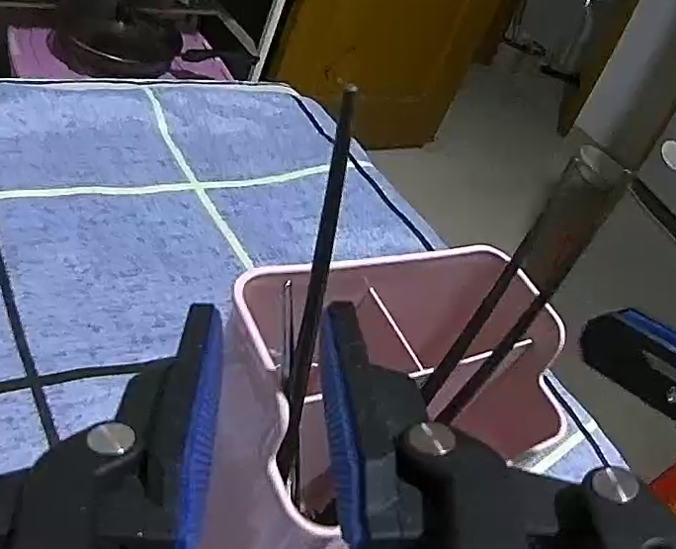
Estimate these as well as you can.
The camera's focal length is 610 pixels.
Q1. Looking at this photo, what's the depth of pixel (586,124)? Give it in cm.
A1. ~291.3 centimeters

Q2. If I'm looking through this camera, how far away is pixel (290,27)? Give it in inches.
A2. ~58.8 inches

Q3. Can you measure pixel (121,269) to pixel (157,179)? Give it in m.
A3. ~0.107 meters

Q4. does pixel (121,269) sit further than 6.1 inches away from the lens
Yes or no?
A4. Yes

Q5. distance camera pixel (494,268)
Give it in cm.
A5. ~29.6 centimeters

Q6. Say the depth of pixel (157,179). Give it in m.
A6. ~0.454 meters

